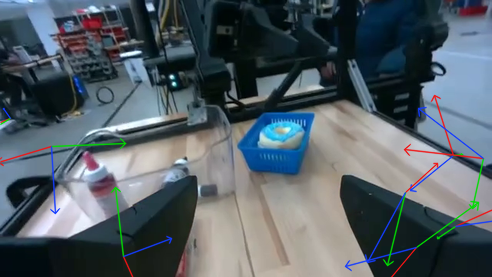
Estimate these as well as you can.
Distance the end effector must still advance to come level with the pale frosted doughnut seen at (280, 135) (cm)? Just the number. 31.8
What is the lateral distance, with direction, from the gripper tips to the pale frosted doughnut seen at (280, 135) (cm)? 4.5 right
